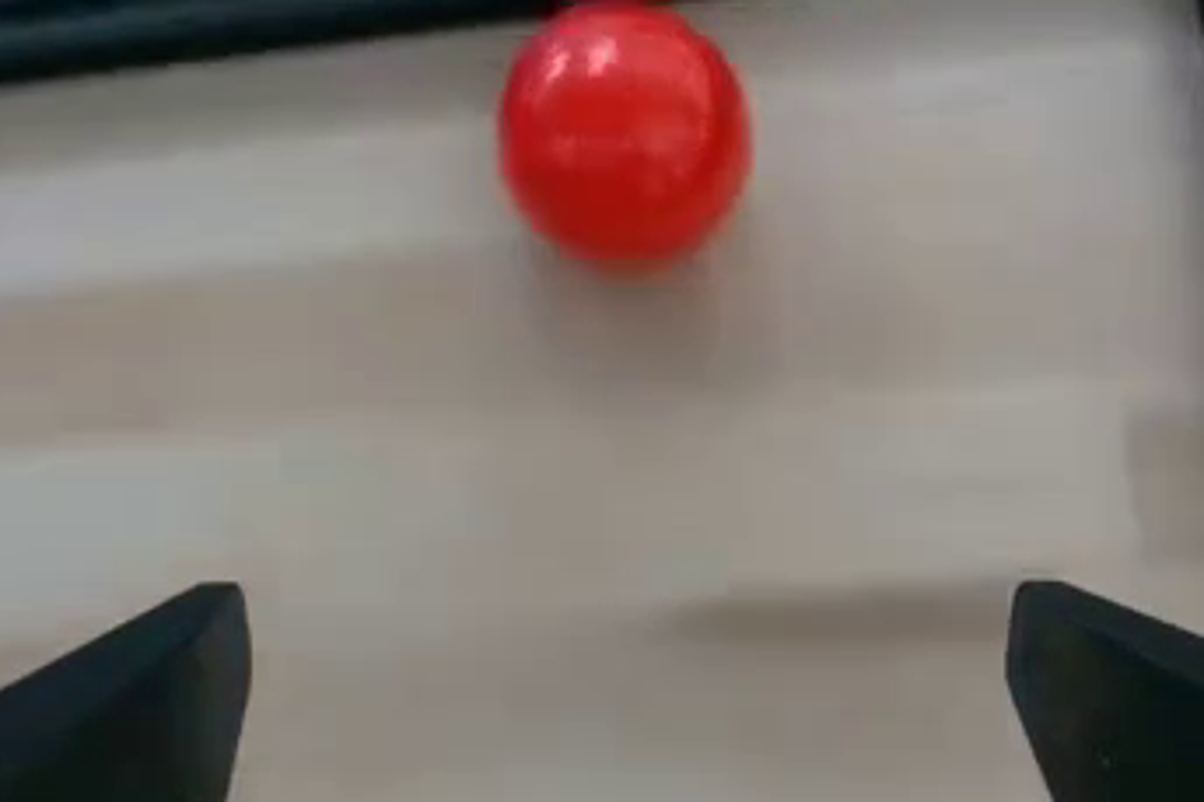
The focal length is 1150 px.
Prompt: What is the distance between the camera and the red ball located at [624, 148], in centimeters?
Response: 22.8 centimeters

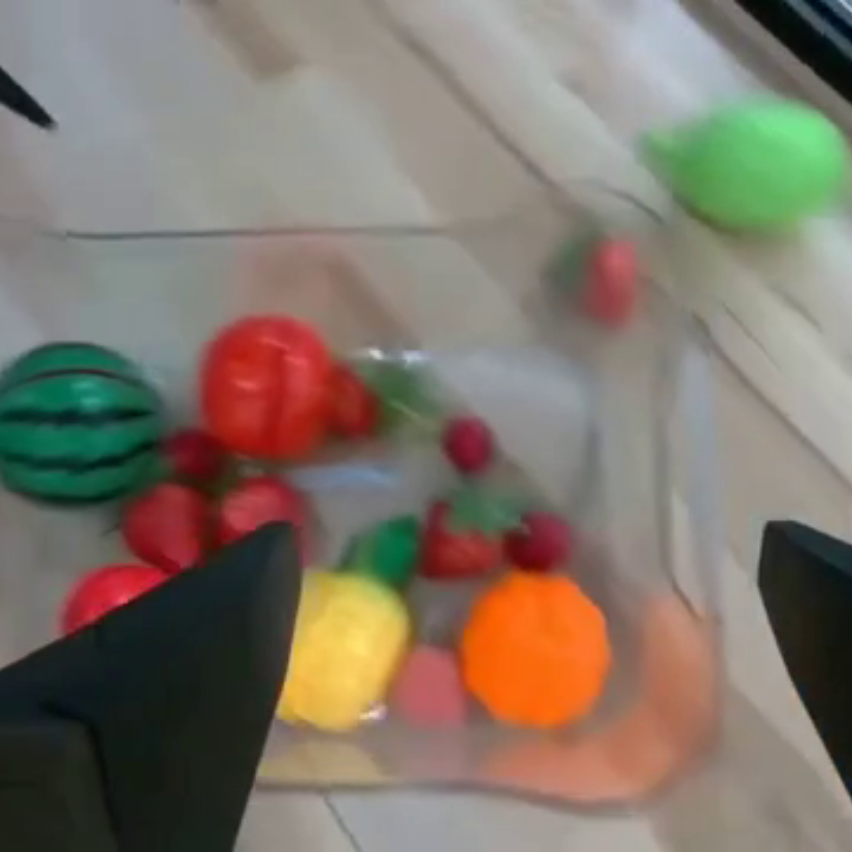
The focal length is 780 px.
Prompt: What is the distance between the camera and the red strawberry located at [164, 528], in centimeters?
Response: 27.6 centimeters

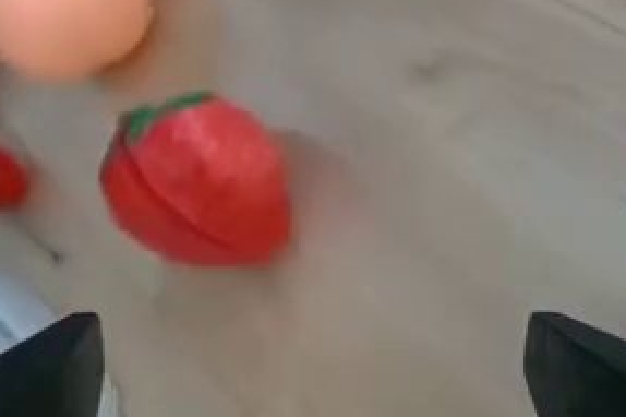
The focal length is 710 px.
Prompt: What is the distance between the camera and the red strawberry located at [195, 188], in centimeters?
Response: 16.5 centimeters

